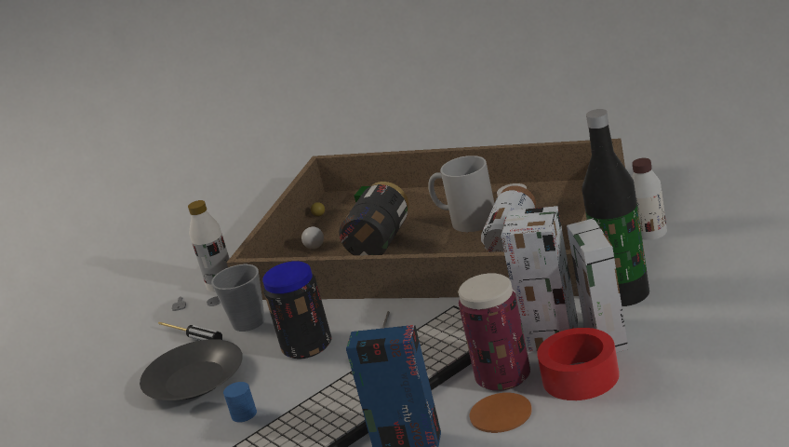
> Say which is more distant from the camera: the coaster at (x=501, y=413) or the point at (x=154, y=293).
the point at (x=154, y=293)
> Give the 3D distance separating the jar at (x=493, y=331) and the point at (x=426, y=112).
3.6 ft
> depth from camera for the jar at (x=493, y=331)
5.9 ft
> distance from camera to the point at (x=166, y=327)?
7.3 ft
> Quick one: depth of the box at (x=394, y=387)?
5.6 ft
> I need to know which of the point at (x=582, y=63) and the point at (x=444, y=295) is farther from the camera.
the point at (x=582, y=63)
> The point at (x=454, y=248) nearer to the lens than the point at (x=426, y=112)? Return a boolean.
true
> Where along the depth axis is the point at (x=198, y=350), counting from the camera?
6.9 ft
